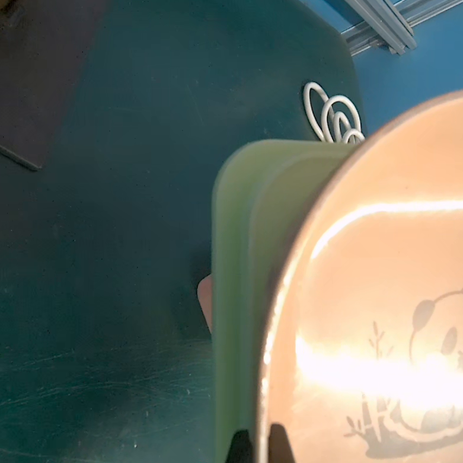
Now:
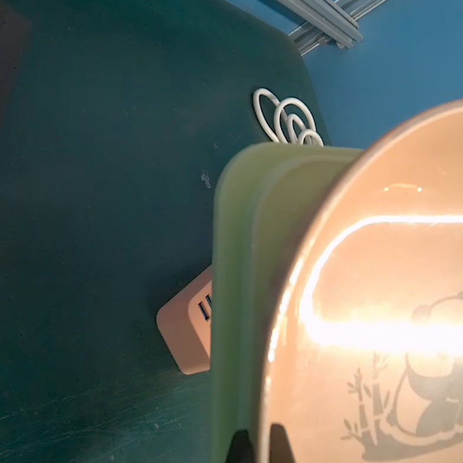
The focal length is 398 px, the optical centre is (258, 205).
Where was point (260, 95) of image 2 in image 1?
[310, 88]
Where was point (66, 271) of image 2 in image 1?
[122, 228]
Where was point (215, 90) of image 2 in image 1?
[269, 77]
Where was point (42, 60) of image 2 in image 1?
[120, 23]
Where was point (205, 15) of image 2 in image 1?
[267, 1]
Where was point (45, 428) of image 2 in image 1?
[92, 373]
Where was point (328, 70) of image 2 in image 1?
[376, 74]
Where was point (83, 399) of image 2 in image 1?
[126, 353]
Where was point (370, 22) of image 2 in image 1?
[425, 30]
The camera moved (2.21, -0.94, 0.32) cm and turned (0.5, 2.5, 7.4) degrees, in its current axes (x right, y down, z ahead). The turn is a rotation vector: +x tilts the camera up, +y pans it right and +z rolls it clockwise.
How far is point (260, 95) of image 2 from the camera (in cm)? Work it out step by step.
Match in image 1: (310, 88)
Lens distortion: small, but non-square pixels can throw off triangulation
Depth by eye ~ 48.6 cm
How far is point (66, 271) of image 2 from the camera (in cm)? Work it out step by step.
Match in image 1: (122, 228)
Lens distortion: small, but non-square pixels can throw off triangulation
Depth by eye ~ 22.6 cm
